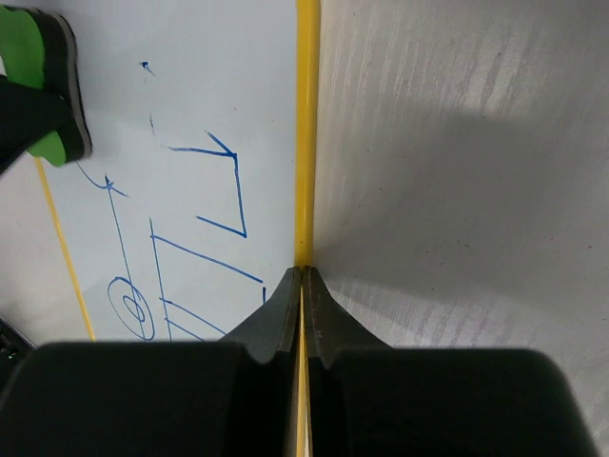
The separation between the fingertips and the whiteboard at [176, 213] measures 0.075 m.
